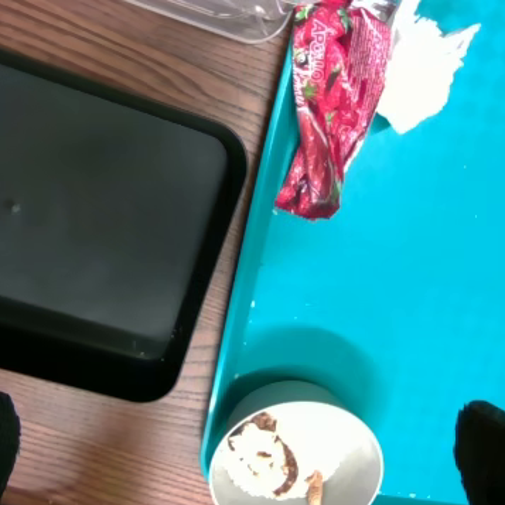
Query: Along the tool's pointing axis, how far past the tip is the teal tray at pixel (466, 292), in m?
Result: Estimated 0.219 metres.
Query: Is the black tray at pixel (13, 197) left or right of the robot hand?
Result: Should be left.
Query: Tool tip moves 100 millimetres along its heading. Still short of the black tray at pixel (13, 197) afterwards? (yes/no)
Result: Yes.
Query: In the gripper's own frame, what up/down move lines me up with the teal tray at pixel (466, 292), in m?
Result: The up/down move of the end effector in its own frame that lines it up with the teal tray at pixel (466, 292) is 0.099 metres down.
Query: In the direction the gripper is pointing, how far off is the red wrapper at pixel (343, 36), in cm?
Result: Roughly 21.1 centimetres ahead of the tips.
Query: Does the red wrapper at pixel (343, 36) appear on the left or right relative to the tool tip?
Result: Confirmed: right.
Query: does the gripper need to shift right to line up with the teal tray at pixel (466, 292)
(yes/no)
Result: Yes.
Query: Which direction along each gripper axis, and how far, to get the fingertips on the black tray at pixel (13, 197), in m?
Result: Move the gripper 0.146 metres left, 0.024 metres down and 0.212 metres forward.
